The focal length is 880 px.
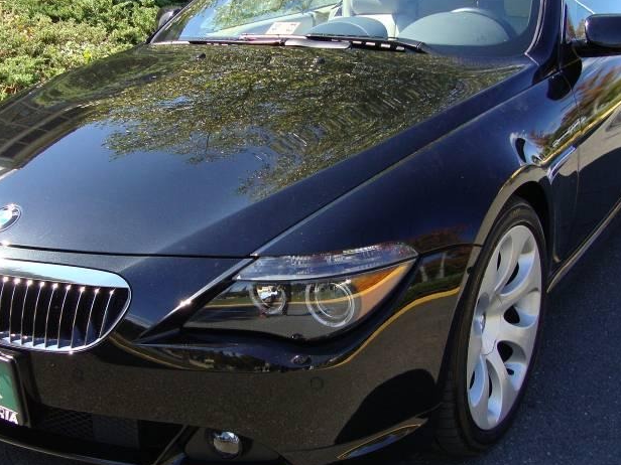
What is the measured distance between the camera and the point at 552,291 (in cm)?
328

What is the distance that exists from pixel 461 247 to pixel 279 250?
0.54m

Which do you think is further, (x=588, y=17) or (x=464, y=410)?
(x=588, y=17)

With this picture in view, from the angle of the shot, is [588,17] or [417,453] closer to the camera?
[417,453]

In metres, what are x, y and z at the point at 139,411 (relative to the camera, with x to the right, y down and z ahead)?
(-0.42, 0.43, 2.11)

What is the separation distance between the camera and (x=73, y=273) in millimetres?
2112

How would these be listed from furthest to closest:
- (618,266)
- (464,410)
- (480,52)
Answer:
(618,266) → (480,52) → (464,410)

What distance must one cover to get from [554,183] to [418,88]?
1.84 ft

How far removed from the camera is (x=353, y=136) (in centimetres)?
249

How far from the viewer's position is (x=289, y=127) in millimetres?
2581

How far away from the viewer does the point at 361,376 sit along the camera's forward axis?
2.11 m

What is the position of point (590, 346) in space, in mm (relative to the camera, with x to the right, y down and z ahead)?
(1100, 453, 3540)

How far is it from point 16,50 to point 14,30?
0.56 metres

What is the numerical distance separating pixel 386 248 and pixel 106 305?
2.28ft

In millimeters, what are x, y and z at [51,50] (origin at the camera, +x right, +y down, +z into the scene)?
(-2024, -1425, 6801)

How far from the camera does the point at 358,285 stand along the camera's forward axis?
210cm

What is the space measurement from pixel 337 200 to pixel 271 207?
165 millimetres

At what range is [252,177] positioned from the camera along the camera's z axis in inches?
91.3

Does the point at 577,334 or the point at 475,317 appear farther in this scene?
the point at 577,334

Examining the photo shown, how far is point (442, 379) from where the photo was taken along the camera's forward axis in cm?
236

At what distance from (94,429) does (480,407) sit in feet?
3.71

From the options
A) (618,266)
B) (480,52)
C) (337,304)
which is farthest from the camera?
(618,266)

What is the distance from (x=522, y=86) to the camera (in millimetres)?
2996
